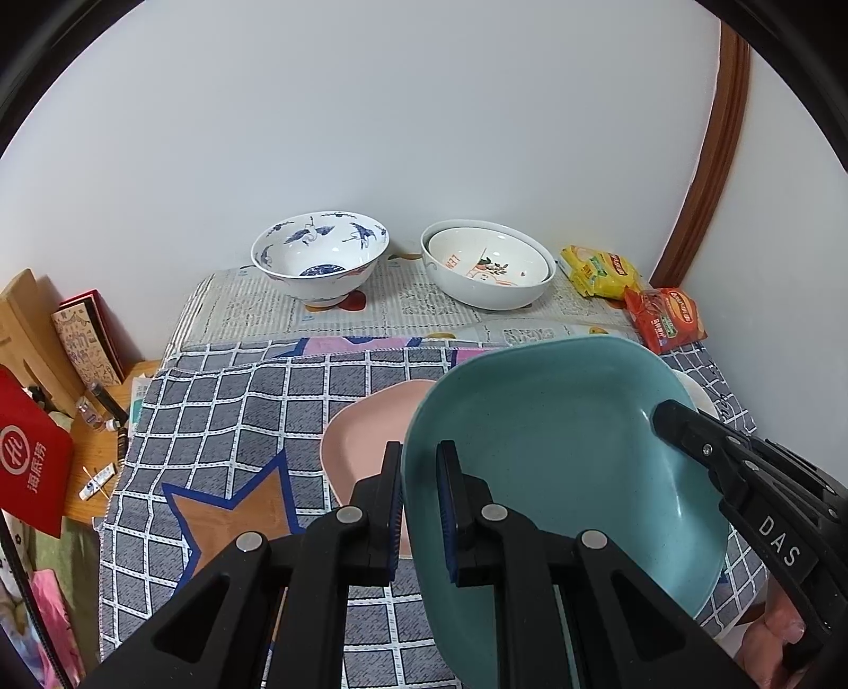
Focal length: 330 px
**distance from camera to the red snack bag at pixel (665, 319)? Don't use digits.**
Forty-one centimetres.

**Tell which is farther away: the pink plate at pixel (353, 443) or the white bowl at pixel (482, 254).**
The white bowl.

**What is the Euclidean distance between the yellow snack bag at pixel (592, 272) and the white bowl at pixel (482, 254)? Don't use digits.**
Nineteen centimetres.

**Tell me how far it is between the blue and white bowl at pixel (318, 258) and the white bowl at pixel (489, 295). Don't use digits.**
Twenty-six centimetres.

